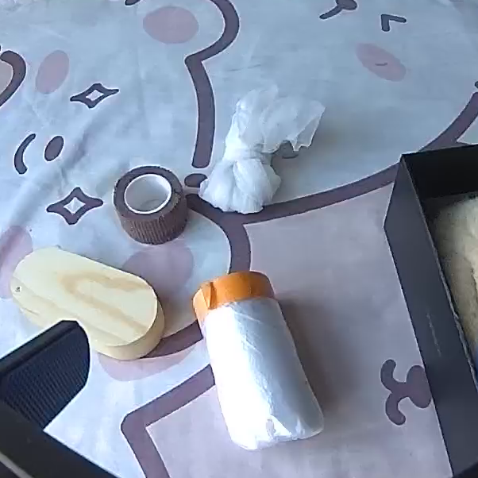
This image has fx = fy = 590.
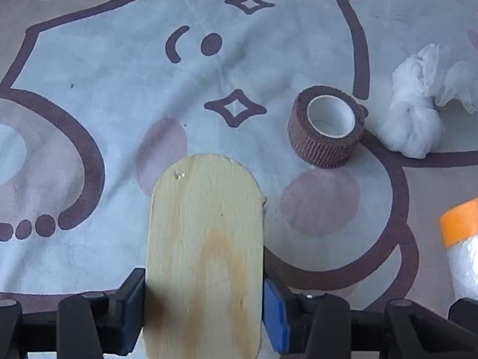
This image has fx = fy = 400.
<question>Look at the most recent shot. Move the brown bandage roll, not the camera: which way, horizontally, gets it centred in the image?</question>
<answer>left</answer>
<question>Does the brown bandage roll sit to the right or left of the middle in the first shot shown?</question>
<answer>left</answer>
